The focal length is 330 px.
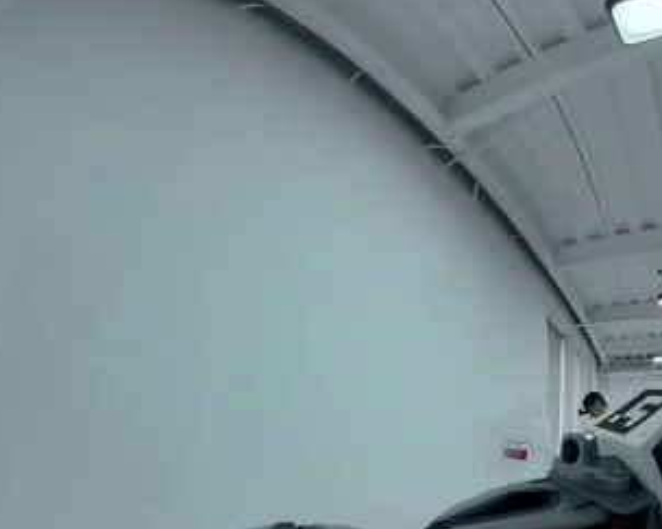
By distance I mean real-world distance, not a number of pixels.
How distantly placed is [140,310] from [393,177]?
1348 mm

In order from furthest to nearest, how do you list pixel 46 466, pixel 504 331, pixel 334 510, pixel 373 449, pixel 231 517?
pixel 504 331
pixel 373 449
pixel 334 510
pixel 231 517
pixel 46 466

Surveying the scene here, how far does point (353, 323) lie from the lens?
48.62 inches

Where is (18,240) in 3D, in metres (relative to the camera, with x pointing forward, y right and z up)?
(0.593, -0.695, 0.107)

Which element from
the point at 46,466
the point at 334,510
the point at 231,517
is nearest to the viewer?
the point at 46,466

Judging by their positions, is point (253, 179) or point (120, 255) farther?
point (253, 179)

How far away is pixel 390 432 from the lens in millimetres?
1210

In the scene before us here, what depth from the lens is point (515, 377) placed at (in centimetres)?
225.3

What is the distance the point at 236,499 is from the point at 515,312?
2502 mm

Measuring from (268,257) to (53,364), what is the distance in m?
0.678

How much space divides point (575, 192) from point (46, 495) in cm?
353.1

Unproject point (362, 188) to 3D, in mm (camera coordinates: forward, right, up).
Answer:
(1509, 138, 336)

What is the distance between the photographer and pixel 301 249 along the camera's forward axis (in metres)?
1.165

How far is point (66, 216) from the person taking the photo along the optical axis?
687 millimetres

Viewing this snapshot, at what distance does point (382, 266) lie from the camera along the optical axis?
1.451 meters

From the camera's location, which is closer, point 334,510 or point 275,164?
point 334,510

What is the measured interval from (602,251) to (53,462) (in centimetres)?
412.0

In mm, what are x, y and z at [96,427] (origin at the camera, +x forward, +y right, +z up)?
(575, -534, -338)

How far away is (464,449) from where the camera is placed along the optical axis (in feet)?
5.142

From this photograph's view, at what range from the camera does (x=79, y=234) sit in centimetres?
69.7

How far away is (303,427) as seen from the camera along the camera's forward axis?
94.4 cm

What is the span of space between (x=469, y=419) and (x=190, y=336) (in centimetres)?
159.8

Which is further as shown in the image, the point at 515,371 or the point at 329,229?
the point at 515,371
